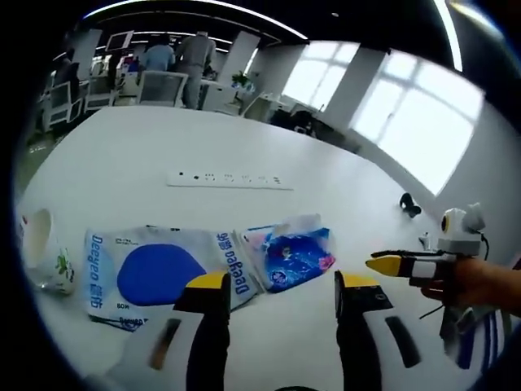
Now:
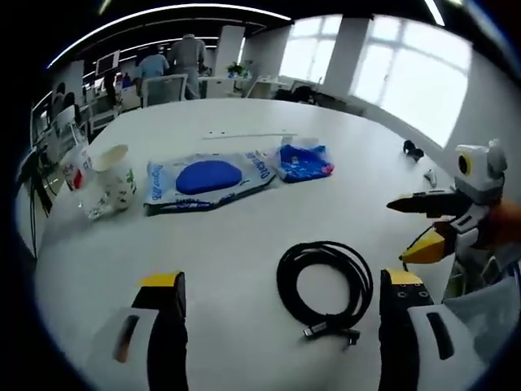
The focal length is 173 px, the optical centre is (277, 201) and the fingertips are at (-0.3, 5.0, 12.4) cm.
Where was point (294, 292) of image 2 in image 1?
out of view
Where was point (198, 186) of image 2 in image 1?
[146, 297]
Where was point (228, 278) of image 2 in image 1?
out of view
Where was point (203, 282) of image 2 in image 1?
out of view
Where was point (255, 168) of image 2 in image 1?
[227, 271]
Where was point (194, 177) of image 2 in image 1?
[142, 278]
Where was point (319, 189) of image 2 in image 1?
[312, 301]
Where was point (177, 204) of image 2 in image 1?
[121, 322]
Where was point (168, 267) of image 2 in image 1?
out of view
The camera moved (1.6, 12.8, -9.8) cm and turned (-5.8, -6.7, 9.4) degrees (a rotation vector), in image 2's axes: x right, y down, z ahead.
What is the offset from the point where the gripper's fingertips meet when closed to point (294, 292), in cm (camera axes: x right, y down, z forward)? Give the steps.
Same point in image 1: out of view, so can't triangulate
Depth ≈ 16.2 cm
Right of the camera ≈ 1.7 cm
Down from the camera ≈ 9.4 cm
From the fingertips = (right, down, depth) - fingertips = (1.7, 9.4, 16.2) - (-0.3, 5.0, 12.4) = (2.0, 4.4, 3.8) cm
Between the fingers? no
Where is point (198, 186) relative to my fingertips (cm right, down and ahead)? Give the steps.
Same point in image 1: (146, 297)
Lens distortion: too large to triangulate
Depth ≈ 24.0 cm
Right of the camera ≈ -11.9 cm
Down from the camera ≈ -2.3 cm
From the fingertips = (right, down, depth) - fingertips = (-11.9, -2.3, 24.0) - (-0.3, 5.0, 12.4) = (-11.6, -7.3, 11.6) cm
Between the fingers? no
